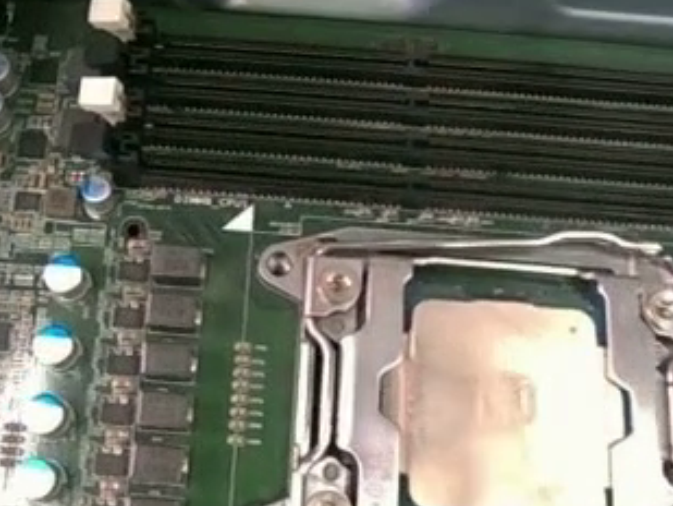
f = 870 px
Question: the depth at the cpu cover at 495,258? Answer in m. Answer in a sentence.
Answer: The distance from the camera to the cpu cover at 495,258 is 0.192 metres.

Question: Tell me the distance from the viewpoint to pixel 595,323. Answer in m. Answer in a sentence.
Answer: Relative to the camera, pixel 595,323 sits at a depth of 0.186 metres.

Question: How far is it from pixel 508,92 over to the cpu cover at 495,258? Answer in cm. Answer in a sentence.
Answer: distance from pixel 508,92 to the cpu cover at 495,258 is roughly 4.1 centimetres

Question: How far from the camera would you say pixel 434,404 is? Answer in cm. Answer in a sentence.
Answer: Measured from the camera, pixel 434,404 is 17.5 centimetres away.

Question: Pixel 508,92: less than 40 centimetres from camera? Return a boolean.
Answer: true

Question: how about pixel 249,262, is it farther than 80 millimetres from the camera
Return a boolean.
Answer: true

